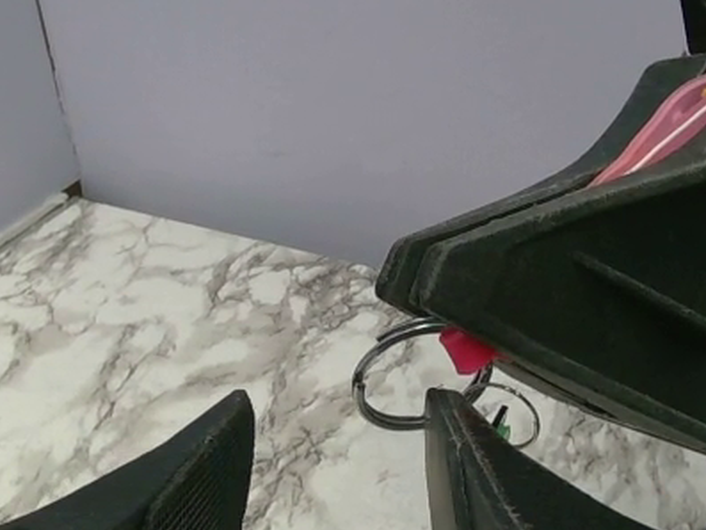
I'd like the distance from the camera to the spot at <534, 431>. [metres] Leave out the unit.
0.521
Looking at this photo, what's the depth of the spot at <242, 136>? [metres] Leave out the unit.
0.745
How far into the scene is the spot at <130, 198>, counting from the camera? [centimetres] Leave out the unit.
84.5
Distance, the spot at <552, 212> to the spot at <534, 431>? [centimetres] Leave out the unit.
42.1
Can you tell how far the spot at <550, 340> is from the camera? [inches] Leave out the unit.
5.4
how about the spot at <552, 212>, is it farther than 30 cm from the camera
No
